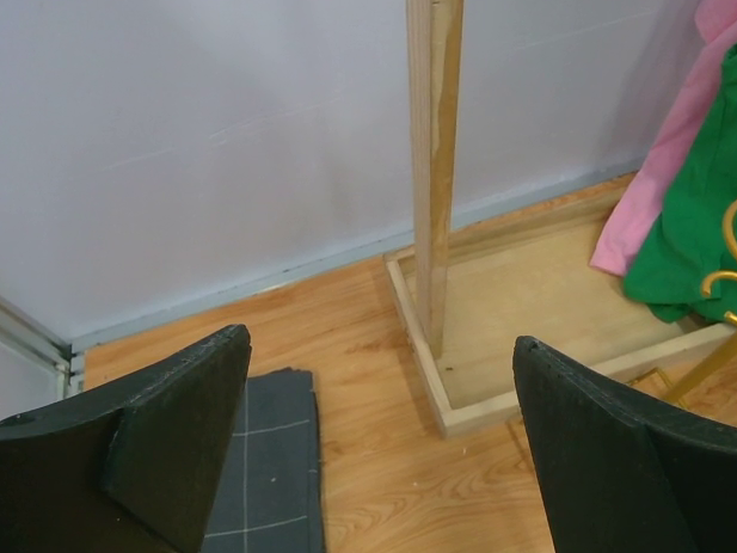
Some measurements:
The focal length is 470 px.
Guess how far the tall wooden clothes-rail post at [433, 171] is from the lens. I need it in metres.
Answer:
Its depth is about 0.317 m.
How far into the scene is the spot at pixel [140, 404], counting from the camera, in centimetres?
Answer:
It's roughly 8.6 cm from the lens.
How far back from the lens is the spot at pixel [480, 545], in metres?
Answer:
About 0.452 m from the camera.
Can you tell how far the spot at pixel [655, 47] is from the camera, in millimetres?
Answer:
About 580 mm from the camera.
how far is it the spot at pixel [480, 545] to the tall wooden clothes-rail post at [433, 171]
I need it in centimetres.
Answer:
~36.9 cm
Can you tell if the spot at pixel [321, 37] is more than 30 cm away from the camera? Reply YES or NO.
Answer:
YES
